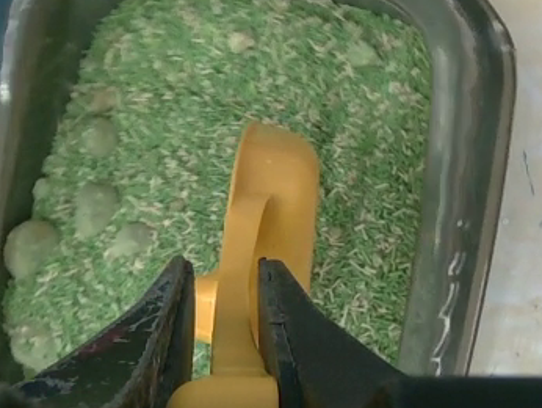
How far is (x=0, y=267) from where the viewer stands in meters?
0.342

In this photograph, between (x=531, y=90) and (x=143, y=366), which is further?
(x=531, y=90)

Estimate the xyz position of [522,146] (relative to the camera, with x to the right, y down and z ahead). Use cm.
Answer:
(13.4, -3.1, 33.0)

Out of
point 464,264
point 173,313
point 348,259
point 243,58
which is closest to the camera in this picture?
point 173,313

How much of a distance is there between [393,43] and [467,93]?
0.062m

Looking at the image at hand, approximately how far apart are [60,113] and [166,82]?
69 millimetres

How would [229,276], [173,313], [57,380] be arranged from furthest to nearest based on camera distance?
[229,276] > [173,313] > [57,380]

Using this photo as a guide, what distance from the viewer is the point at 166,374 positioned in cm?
8.0

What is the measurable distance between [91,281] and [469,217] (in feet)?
0.683

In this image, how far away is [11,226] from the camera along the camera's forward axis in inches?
13.71

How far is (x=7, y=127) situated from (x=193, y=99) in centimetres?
10.5

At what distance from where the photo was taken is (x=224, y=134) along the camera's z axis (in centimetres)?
34.8

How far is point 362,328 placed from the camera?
31.8 cm

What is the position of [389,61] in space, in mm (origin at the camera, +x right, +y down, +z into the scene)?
(62, -74, 321)

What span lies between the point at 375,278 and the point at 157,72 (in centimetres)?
17.4

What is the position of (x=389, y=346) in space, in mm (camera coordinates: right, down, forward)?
(60, 72, 315)

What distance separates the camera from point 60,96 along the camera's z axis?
366 mm

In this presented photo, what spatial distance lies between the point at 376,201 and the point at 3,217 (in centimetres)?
20.8

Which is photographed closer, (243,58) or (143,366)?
(143,366)

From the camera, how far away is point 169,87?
0.362 metres

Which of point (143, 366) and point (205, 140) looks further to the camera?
point (205, 140)

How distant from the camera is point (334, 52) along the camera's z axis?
0.330 meters

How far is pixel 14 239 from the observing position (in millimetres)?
343
